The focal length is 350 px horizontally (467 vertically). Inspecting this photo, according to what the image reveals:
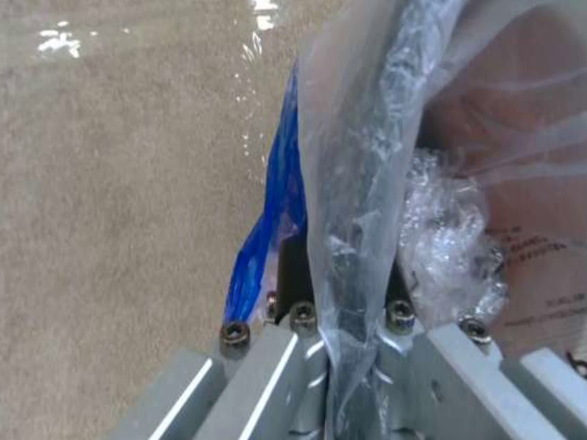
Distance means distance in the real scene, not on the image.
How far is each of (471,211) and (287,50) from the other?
32.9 centimetres

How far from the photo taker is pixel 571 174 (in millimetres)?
171

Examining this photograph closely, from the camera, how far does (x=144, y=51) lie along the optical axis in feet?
1.395

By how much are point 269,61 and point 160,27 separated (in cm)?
13.8

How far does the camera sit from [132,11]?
427 mm

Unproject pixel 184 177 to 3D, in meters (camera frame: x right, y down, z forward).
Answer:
(-0.133, -0.039, 0.422)

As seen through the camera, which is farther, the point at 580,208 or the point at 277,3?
the point at 277,3

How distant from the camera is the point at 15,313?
14.82 inches

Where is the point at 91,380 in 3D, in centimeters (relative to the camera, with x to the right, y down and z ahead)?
(-22.8, 13.6, 38.4)

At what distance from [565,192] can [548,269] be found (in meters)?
0.032

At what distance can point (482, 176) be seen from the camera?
20.1 centimetres

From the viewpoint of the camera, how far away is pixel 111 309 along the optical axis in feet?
1.294

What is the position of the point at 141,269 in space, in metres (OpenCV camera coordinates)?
(-0.178, 0.044, 0.404)

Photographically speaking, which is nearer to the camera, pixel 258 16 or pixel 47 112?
pixel 47 112

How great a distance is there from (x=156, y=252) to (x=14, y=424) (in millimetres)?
199

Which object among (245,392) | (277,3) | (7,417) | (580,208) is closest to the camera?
(245,392)

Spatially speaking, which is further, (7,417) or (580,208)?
(7,417)

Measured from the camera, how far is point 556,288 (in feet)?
0.587

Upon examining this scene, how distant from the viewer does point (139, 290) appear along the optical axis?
402 millimetres

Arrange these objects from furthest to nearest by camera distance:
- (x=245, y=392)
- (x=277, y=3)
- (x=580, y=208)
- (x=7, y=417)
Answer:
1. (x=277, y=3)
2. (x=7, y=417)
3. (x=580, y=208)
4. (x=245, y=392)

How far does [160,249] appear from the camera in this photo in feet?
1.344

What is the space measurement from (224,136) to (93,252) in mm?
184

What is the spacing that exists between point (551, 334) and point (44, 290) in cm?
46.6
